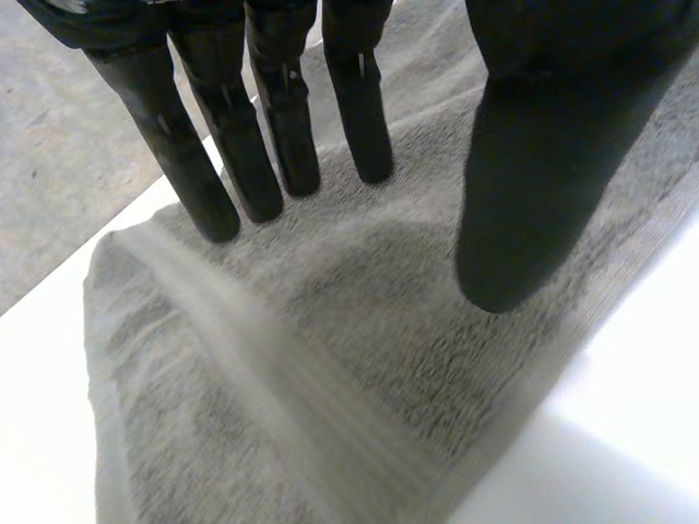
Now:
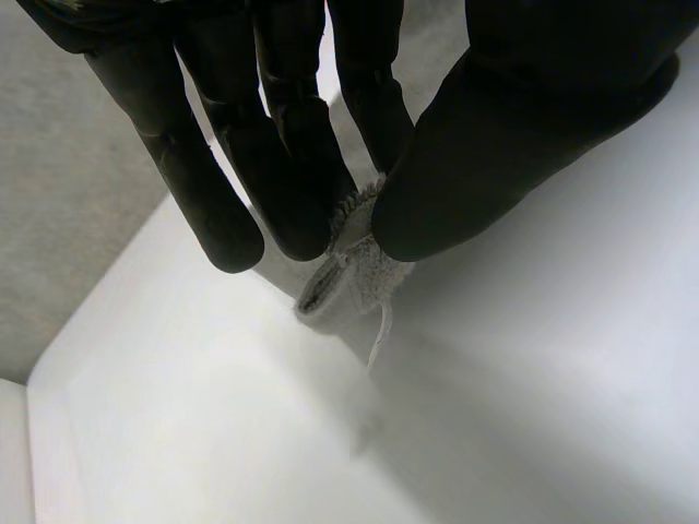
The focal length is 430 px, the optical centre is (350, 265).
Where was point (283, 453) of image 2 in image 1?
out of view
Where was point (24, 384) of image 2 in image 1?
out of view
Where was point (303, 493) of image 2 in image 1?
out of view
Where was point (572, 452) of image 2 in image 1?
out of view
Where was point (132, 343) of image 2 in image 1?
out of view
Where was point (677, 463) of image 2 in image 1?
out of view
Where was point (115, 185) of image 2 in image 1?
[29, 216]
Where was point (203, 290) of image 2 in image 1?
[66, 359]
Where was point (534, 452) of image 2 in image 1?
out of view
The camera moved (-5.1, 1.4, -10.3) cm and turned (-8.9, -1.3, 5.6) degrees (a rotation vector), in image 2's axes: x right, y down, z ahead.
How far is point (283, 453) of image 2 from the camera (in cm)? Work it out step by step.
Match in image 1: out of view, so can't triangulate
Depth by eye ≈ 26.5 cm
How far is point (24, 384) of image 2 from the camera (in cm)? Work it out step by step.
Match in image 1: out of view, so can't triangulate
Depth by eye ≈ 63.2 cm
